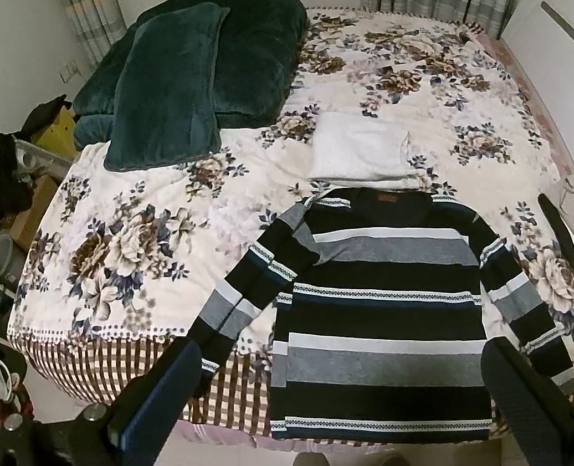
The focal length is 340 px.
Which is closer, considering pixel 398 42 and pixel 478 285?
pixel 478 285

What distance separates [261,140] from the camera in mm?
990

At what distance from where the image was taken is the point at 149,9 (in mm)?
1252

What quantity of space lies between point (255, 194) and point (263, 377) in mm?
463

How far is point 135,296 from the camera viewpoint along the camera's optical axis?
0.780 meters

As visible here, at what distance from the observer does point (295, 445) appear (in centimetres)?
65.3

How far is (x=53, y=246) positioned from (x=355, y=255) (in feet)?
3.048

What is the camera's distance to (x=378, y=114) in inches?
39.07

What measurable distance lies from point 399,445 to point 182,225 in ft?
2.411

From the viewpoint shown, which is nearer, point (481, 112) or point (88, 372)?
point (88, 372)

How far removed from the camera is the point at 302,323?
69.1 cm

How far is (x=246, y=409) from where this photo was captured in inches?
25.05

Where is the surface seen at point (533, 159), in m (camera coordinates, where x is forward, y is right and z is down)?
(0.834, 0.758, -0.237)

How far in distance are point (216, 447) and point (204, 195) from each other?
2.818 ft

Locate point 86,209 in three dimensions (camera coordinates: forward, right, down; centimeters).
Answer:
(95.1, -64.8, -7.7)

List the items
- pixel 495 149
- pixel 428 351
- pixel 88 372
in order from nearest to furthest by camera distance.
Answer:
pixel 428 351 → pixel 88 372 → pixel 495 149

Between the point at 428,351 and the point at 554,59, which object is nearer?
the point at 428,351

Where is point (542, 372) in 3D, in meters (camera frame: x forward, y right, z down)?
(0.537, 0.546, 0.310)

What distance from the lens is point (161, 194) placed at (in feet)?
3.059

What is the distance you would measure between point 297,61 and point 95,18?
1.501 meters

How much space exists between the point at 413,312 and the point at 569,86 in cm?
108.9

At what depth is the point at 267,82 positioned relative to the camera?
987 mm

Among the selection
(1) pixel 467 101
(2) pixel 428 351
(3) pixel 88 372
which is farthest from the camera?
(1) pixel 467 101
